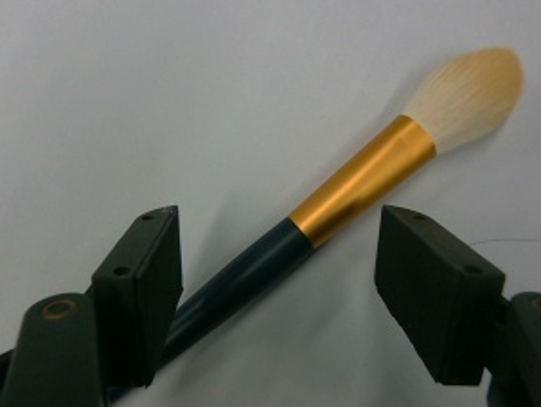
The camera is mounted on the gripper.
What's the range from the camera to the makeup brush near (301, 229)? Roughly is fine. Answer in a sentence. The camera sees the makeup brush near (301, 229) at a depth of 118mm.
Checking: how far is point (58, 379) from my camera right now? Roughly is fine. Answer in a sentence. The camera sees point (58, 379) at a depth of 50mm.
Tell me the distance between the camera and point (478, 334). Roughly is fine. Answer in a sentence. The depth at point (478, 334) is 71mm.
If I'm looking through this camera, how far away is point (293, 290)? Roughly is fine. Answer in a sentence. The depth at point (293, 290) is 126mm.
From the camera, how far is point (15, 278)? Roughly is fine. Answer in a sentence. Point (15, 278) sits 132mm from the camera.
